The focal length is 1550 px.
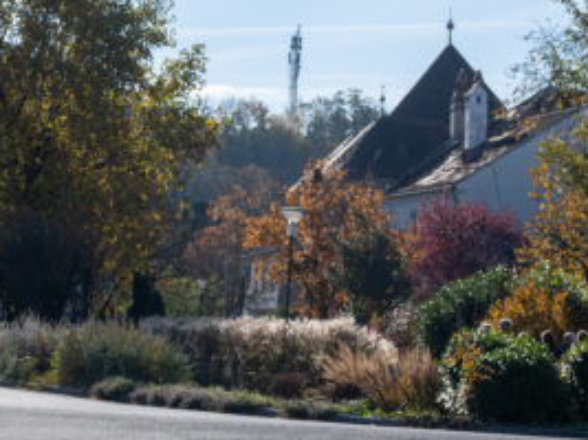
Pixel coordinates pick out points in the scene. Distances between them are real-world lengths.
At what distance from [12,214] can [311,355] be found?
20282mm

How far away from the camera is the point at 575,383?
69.7 feet

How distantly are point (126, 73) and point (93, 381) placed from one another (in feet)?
65.8

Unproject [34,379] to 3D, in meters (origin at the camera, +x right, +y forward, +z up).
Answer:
(-5.53, 33.65, -3.42)

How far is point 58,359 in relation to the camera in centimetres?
3263

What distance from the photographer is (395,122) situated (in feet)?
254

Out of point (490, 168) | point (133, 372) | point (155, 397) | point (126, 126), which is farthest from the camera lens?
point (490, 168)

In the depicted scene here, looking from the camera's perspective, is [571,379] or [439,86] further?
[439,86]

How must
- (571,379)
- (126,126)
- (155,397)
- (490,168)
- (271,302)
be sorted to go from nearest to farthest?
(571,379) → (155,397) → (126,126) → (490,168) → (271,302)

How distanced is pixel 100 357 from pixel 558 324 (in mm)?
10038

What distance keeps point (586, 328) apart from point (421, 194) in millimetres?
36148

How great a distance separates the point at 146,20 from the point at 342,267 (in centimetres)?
1047

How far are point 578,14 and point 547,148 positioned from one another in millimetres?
2066

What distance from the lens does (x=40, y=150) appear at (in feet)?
162

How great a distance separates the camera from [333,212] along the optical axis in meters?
60.0

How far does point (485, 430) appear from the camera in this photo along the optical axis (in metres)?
20.7

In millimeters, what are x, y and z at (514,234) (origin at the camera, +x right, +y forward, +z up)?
(6845, 47763, -443)

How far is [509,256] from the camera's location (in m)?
47.5

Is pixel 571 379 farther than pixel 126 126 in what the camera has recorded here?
No

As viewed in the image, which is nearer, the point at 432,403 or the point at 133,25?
the point at 432,403

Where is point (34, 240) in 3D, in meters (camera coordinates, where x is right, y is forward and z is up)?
(-7.44, 45.32, -0.61)

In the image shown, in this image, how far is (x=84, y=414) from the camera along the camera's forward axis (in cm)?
2197

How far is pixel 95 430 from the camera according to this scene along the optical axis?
18978 millimetres
